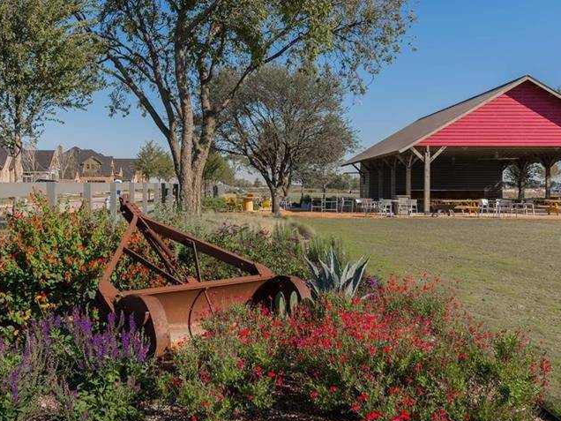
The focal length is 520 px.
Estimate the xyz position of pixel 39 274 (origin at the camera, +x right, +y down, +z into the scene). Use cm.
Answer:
(-241, 64, 511)

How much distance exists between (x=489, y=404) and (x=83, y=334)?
2.97m

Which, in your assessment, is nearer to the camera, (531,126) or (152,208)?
(152,208)

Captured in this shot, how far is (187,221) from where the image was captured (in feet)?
33.0

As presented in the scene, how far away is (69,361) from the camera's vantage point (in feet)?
13.4

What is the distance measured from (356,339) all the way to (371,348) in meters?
0.14

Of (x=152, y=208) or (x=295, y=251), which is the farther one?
(x=152, y=208)

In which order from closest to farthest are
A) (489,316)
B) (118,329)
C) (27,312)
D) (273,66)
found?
(118,329) < (27,312) < (489,316) < (273,66)

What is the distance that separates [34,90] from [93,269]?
28.3ft

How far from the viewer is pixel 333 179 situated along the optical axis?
4823cm

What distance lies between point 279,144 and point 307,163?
128 inches

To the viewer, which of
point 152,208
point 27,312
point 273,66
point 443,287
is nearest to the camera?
point 27,312

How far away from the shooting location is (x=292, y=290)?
513 cm

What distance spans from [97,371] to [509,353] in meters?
2.95

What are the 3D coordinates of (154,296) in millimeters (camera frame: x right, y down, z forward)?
(-1126, 763, 4653)

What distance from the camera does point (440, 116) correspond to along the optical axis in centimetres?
3434

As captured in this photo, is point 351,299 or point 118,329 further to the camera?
point 351,299

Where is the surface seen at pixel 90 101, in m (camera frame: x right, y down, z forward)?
(-5.54, -3.16, 14.82)

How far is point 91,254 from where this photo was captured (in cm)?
559

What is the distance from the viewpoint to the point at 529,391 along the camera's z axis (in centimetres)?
367

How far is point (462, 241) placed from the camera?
16331 millimetres

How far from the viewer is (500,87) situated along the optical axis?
28.9m

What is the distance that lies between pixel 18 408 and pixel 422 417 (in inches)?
104
